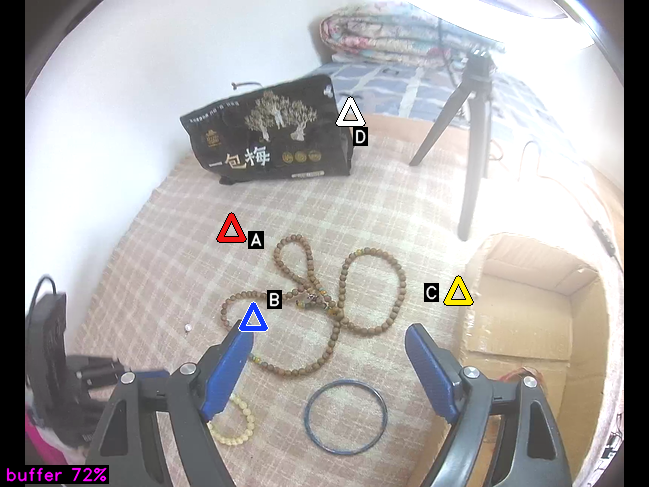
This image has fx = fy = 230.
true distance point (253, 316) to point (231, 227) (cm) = 14
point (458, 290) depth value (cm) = 20
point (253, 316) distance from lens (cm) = 23
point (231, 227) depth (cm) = 29
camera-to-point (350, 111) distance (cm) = 42
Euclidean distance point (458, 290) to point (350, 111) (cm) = 43
